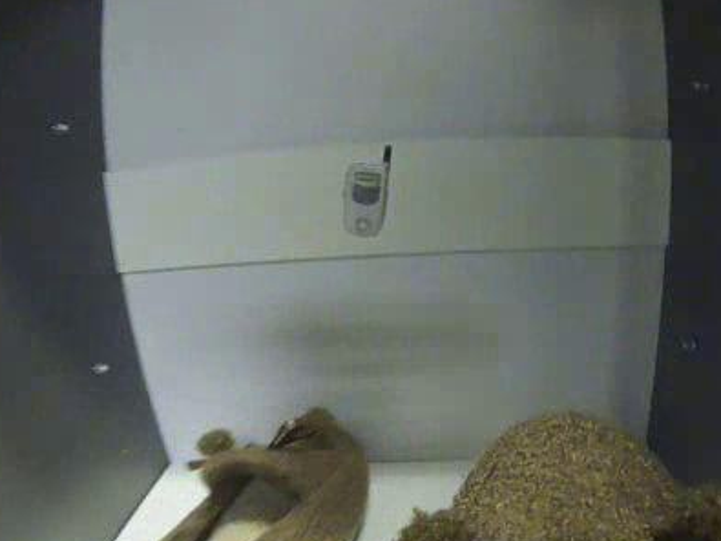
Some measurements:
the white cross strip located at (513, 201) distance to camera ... 33.9 cm
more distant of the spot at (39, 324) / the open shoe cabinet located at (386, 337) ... the open shoe cabinet located at (386, 337)
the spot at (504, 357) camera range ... 36.0 cm
